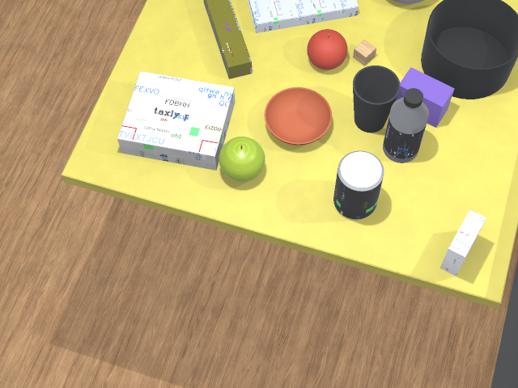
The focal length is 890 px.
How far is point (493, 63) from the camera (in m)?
1.64
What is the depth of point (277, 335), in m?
2.36
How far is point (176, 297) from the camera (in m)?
2.41
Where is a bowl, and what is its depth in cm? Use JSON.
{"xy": [298, 115], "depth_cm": 159.3}
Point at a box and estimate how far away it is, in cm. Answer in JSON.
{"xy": [177, 120], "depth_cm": 153.7}
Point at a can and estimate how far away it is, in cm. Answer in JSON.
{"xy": [358, 184], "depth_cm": 140.7}
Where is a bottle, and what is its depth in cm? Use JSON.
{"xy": [405, 127], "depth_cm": 145.1}
